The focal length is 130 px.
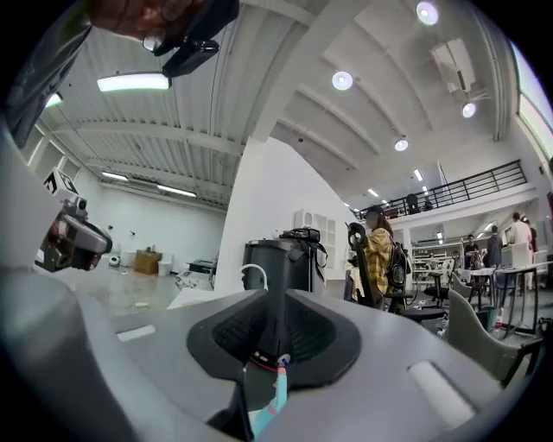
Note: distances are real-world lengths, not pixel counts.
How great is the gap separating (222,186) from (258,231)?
2.06 m

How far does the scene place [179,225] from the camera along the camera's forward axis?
12.917 ft

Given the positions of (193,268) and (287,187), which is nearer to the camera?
(193,268)

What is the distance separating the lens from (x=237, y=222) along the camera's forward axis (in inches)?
52.56

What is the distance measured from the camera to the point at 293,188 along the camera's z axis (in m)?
2.81

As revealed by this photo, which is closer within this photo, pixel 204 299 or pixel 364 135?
pixel 204 299

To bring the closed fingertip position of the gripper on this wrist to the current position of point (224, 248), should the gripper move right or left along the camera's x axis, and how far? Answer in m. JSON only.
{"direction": "left", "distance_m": 0.522}

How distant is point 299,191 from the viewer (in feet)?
9.44

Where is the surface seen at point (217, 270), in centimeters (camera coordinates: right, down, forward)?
(-58.7, 47.7, 116.9)

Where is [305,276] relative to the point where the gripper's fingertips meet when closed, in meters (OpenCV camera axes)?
(0.241, 0.402, 0.919)

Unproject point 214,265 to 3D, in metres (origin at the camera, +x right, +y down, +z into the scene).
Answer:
(-1.284, 0.894, 2.459)

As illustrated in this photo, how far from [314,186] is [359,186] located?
4.97 m

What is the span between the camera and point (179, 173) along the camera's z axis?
296.7cm

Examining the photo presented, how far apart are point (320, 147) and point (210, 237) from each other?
6.33m

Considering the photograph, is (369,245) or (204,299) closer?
(204,299)

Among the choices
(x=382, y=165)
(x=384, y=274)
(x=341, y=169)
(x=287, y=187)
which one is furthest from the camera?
(x=341, y=169)

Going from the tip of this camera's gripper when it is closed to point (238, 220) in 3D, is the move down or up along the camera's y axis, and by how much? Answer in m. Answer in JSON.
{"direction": "up", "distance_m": 0.068}

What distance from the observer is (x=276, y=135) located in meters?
5.25

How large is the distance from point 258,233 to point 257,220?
0.764 ft

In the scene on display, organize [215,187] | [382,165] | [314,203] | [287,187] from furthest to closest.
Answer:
[382,165] > [215,187] > [314,203] > [287,187]

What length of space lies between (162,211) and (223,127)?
156.39 inches

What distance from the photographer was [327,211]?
3.15 m

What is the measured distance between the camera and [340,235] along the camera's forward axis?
3.18m

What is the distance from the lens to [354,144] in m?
5.30

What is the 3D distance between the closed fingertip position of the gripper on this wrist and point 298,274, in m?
0.98

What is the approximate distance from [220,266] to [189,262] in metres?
3.77

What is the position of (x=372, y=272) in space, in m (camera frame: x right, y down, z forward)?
(0.867, 0.458, 0.986)
